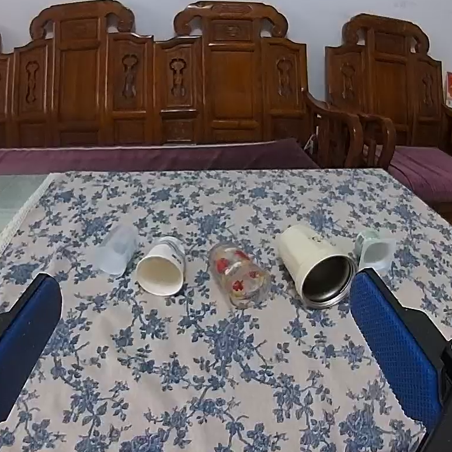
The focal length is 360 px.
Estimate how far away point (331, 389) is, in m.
0.352
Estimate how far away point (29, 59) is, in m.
1.543
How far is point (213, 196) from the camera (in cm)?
85.3
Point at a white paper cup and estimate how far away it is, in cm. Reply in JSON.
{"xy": [160, 270], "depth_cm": 51.1}
